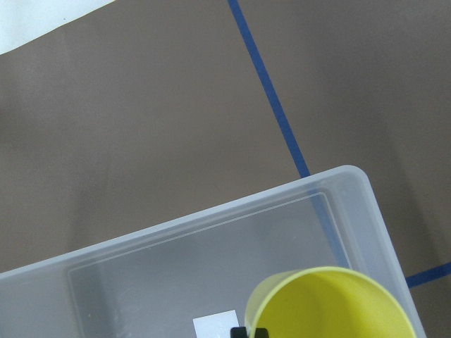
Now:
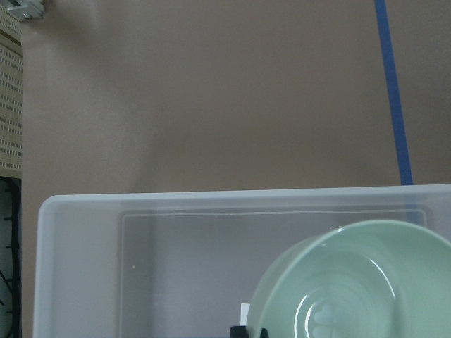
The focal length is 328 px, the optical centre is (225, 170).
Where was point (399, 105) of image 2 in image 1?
[279, 105]
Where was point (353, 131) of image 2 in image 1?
[247, 139]
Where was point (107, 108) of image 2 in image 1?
[27, 176]
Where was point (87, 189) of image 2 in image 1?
[29, 256]
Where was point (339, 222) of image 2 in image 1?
[256, 223]
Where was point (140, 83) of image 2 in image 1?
[51, 146]
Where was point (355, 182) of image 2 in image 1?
[260, 183]
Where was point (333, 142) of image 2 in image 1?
[233, 153]
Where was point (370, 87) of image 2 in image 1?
[251, 96]
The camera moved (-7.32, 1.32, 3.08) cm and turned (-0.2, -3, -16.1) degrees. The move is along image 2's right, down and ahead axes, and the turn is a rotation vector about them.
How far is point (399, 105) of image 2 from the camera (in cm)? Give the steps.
Same point in image 1: (279, 105)
Lens distortion: small
With the camera's turn undone = (279, 105) rotated by (0.2, 3, 16.1) degrees = (313, 123)
Shift in x = 313 - 399 = -86 px
Pixels from centre = 313 - 225 = 88 px
Depth = (focal length * move right - pixels from centre * move ahead) / shift = (328 * (-7.32) - 88 * 3.08) / (-86) = (-2400.96 - 271.04) / (-86) = -2672 / (-86) = 31.1 cm
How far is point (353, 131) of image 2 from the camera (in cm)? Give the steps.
Same point in image 1: (247, 139)
Lens distortion: small
With the camera's turn undone = (247, 139) rotated by (0.2, 3, 16.1) degrees = (272, 147)
Shift in x = 272 - 353 = -81 px
Pixels from centre = 272 - 225 = 47 px
Depth = (focal length * move right - pixels from centre * move ahead) / shift = (328 * (-7.32) - 47 * 3.08) / (-81) = (-2400.96 - 144.76) / (-81) = -2545.72 / (-81) = 31.4 cm
